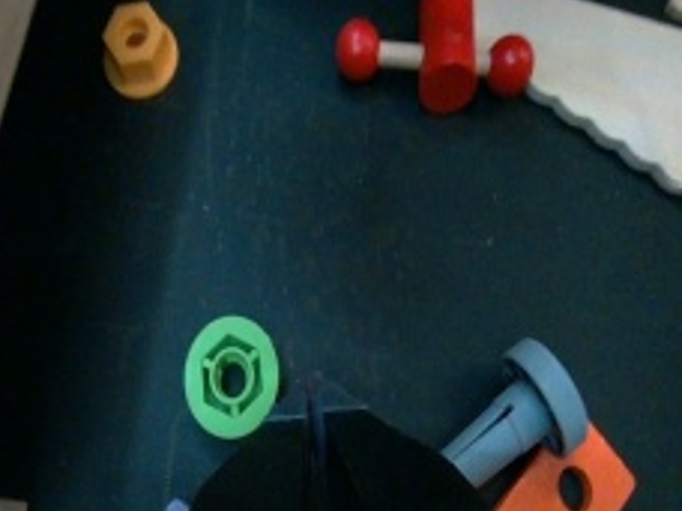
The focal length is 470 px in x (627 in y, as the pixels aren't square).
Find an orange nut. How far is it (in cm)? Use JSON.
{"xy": [151, 64], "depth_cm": 20.7}
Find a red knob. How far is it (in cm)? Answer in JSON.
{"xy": [357, 43], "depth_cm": 20.5}
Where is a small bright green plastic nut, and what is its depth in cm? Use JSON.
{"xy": [231, 369], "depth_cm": 18.4}
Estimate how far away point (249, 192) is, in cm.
20.3
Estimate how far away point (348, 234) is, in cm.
19.9
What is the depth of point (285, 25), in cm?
22.5
